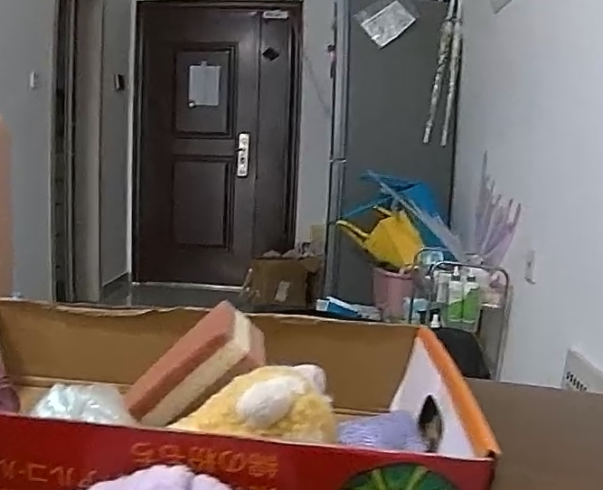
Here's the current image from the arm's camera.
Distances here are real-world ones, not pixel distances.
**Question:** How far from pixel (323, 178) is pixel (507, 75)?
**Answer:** 2669 mm

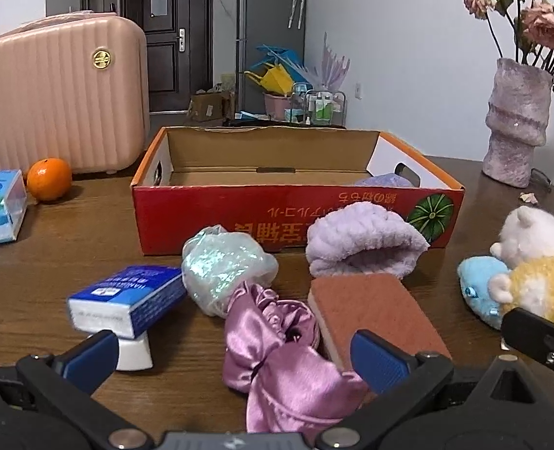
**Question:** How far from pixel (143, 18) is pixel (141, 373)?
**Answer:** 4827 mm

